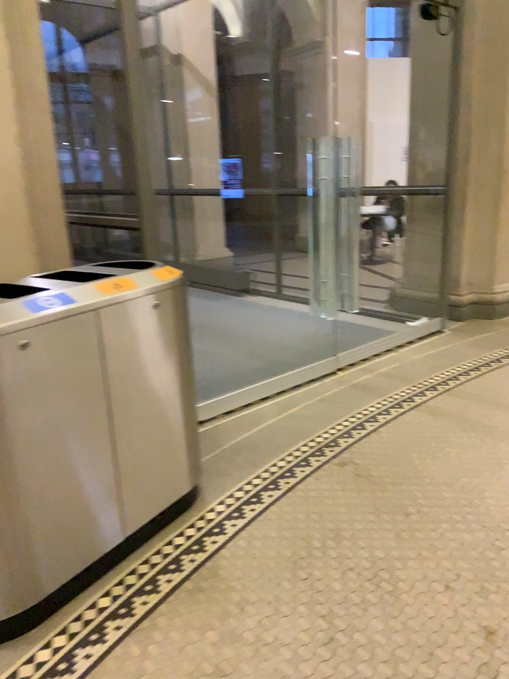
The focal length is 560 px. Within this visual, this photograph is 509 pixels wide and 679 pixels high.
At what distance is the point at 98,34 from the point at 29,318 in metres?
1.52

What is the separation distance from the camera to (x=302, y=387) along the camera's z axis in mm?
3590

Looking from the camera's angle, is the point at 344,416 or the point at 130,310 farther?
the point at 344,416

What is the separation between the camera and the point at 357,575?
6.29 feet

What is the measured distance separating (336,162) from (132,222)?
162cm

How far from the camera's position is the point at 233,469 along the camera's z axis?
2.64 m

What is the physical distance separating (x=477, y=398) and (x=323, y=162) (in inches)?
69.3

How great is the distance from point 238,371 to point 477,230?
2.52 m

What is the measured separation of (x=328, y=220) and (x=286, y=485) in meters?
1.92

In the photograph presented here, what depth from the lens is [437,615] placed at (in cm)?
174

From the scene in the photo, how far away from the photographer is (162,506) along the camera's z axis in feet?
7.38

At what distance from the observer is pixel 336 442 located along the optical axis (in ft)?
9.37

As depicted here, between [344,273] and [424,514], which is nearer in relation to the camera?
[424,514]

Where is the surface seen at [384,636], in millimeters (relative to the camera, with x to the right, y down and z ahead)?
(389, 903, 1670)

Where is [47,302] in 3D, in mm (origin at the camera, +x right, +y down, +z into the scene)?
(-630, -91, 1725)

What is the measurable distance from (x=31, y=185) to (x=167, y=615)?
5.82ft

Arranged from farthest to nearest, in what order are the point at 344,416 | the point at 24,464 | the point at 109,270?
1. the point at 344,416
2. the point at 109,270
3. the point at 24,464

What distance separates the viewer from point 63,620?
70.0 inches

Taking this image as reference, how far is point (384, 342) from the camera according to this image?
4.32 metres

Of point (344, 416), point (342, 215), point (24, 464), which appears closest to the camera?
point (24, 464)

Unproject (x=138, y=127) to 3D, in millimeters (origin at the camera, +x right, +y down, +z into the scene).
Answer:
(-531, -940, 2586)

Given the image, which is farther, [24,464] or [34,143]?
[34,143]

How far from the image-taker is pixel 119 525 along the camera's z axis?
6.74 feet
